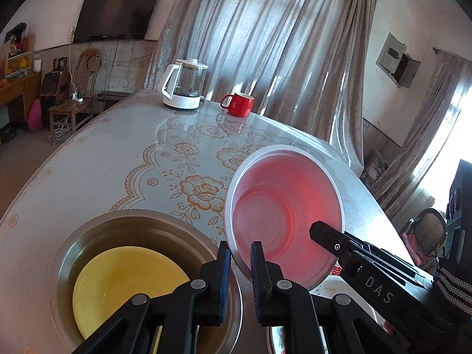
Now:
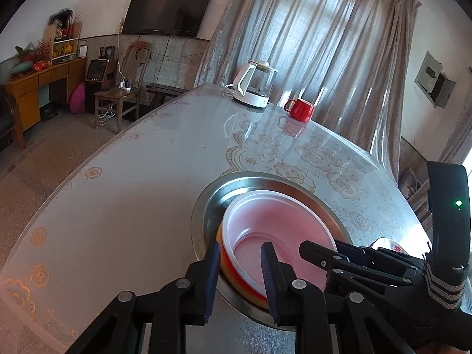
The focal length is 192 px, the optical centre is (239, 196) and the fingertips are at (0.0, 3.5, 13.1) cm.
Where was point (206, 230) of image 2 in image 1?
[62, 291]
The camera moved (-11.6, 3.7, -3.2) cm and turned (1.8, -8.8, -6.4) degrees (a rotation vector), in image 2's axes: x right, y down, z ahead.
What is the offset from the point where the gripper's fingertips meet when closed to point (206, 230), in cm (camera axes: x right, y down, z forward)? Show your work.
In image 1: (62, 291)
Lens distortion: too large to triangulate
Depth ~ 14.8 cm
Right of the camera = (x - centre x) * depth / focal length = (206 - 239) * 14.8 / 192 = -2.5 cm
Down from the camera = (y - centre y) * depth / focal length = (230 - 196) * 14.8 / 192 = 2.6 cm
Offset = (right, down, depth) - fingertips = (-2.5, 2.6, 14.8) - (0.0, 3.5, 13.1) = (-2.5, -0.9, 1.7) cm
If I closed now, would that point be between the fingertips? no
